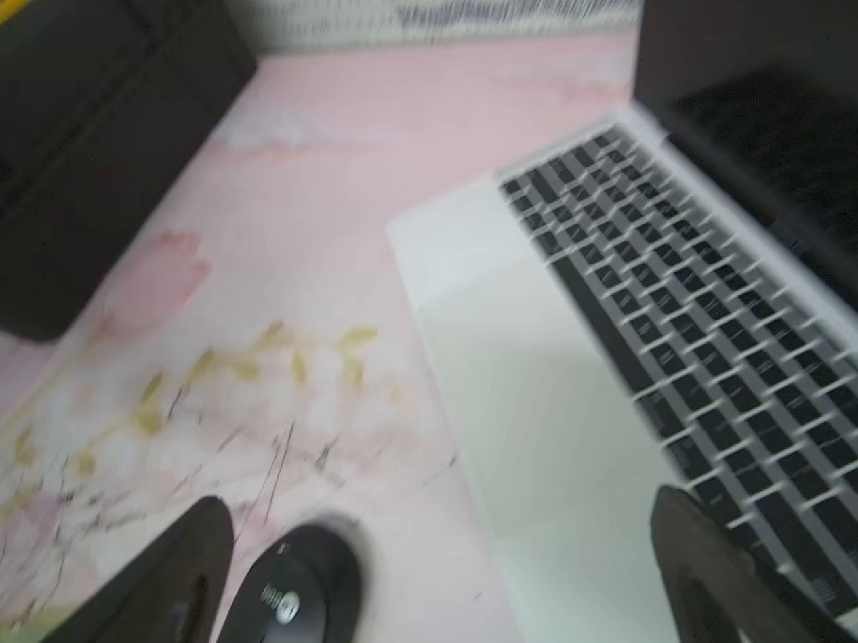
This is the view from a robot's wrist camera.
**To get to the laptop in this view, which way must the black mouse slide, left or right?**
right

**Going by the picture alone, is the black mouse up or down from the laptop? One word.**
down

